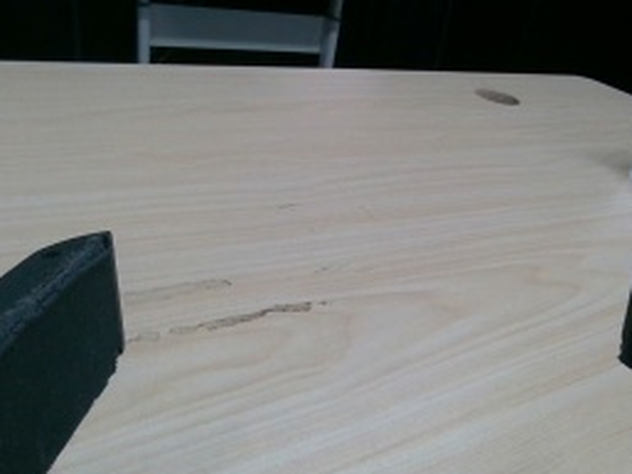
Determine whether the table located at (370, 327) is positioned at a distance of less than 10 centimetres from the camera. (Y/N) N.
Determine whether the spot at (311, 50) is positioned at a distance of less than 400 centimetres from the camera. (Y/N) Y.
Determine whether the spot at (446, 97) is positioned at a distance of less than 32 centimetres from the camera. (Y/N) N.
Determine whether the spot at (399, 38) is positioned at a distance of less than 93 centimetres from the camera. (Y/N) N.
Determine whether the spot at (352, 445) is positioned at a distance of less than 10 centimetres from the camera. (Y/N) N.
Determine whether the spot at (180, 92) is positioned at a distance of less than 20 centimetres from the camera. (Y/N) N.
